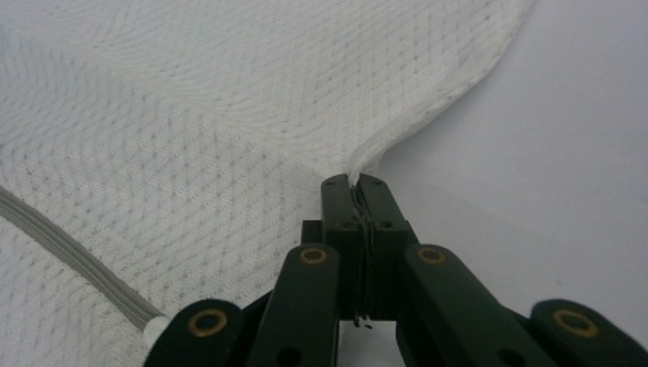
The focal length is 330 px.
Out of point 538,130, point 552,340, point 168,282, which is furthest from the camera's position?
point 538,130

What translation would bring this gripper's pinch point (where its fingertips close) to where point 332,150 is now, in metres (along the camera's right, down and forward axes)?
(-0.005, -0.020, 0.022)

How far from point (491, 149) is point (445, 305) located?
0.105 m

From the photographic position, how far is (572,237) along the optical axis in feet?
0.419

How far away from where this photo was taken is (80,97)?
0.173 meters

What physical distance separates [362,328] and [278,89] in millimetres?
114

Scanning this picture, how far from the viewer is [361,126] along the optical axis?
0.455 feet

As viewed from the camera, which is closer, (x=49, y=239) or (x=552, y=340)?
(x=552, y=340)

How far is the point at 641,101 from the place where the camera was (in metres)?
0.143

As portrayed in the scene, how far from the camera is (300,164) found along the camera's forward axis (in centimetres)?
13.0

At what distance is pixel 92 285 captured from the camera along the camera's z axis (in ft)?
0.393

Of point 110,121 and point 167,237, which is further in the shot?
point 110,121

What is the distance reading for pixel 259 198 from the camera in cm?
13.0

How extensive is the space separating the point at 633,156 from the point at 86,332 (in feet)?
0.709

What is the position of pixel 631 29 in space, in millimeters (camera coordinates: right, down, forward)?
(143, -71, 154)

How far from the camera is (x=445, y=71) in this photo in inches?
5.65

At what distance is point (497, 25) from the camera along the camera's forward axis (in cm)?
15.7

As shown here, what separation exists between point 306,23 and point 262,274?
0.132m

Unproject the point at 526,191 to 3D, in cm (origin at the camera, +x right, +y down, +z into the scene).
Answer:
(8.3, 0.4, 13.5)

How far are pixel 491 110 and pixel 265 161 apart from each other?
102 mm

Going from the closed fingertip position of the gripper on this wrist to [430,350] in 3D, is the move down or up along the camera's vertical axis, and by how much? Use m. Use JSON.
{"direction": "down", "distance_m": 0.025}

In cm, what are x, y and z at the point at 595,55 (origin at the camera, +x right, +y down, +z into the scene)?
(12.5, -5.9, 15.2)

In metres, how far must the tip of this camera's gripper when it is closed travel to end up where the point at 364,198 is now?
0.021

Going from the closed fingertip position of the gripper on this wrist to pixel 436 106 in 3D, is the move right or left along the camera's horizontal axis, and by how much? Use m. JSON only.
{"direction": "right", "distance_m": 0.038}

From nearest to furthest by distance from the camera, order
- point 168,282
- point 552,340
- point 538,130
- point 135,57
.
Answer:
1. point 552,340
2. point 168,282
3. point 538,130
4. point 135,57

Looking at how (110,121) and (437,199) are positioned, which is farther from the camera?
(110,121)

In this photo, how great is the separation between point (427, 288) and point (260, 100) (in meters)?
0.127
